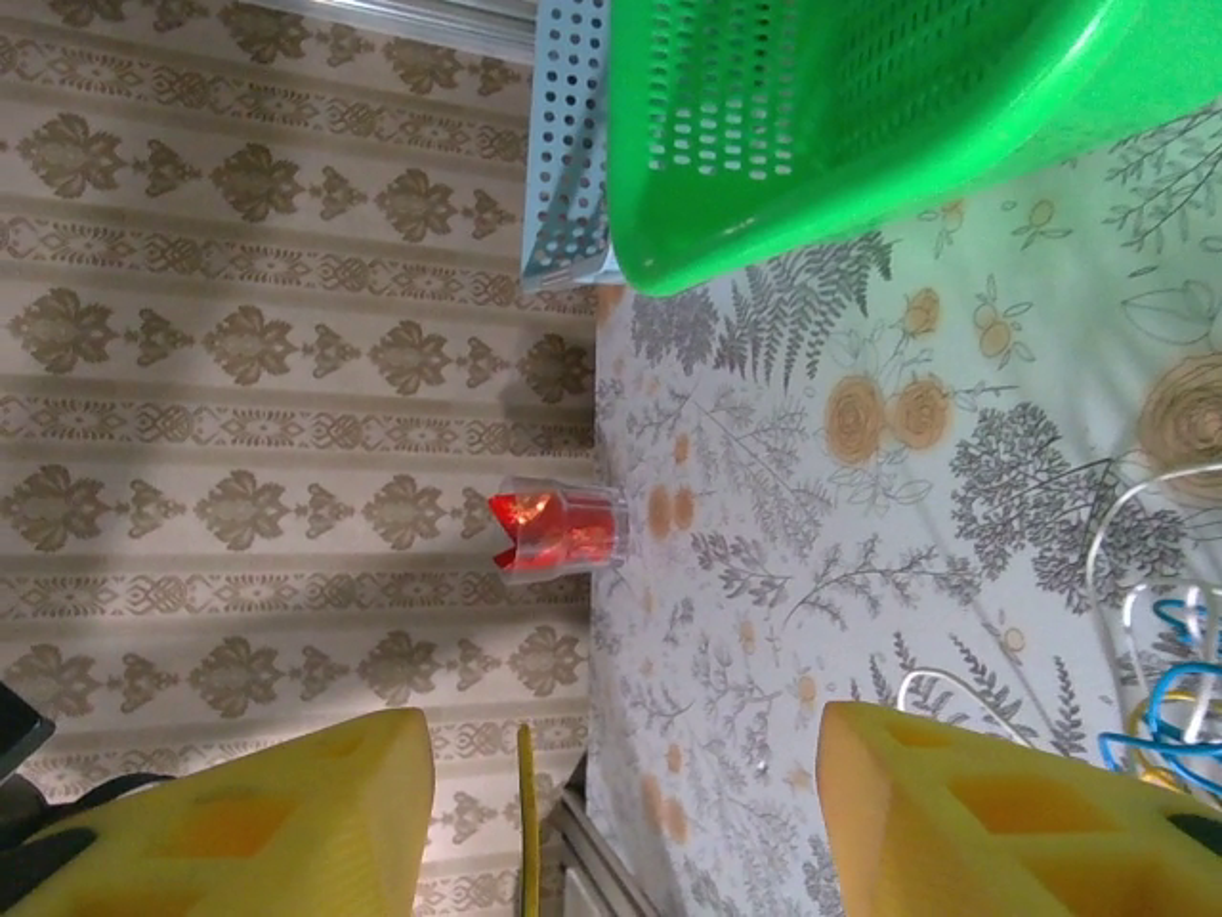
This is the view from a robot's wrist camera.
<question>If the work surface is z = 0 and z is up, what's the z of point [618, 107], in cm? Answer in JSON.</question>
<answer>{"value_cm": 9.7}</answer>
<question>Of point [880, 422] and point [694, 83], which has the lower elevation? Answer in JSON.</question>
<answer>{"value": "point [880, 422]"}</answer>
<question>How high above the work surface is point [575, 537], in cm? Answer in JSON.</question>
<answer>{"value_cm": 4.3}</answer>
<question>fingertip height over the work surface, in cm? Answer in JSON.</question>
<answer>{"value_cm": 17.7}</answer>
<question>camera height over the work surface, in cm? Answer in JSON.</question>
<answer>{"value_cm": 21.2}</answer>
